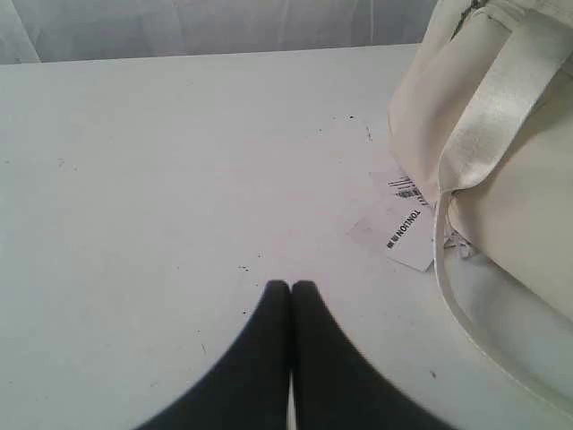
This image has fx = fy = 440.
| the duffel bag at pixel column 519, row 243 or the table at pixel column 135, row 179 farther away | The table. |
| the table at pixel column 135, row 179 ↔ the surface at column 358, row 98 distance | 0.29m. |
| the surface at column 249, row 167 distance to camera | 0.43m. |
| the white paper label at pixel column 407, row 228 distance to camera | 0.34m. |
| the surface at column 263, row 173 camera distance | 0.42m. |
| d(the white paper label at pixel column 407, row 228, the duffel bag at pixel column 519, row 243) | 0.09m. |
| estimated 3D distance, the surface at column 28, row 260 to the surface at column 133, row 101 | 0.29m. |
